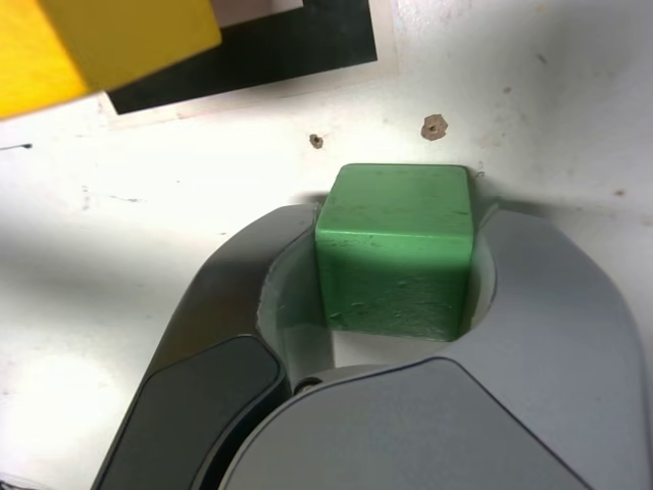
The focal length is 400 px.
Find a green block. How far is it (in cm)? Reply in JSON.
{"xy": [395, 229], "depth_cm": 10.1}
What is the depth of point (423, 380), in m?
0.060
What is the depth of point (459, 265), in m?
0.100
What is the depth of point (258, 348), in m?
0.073
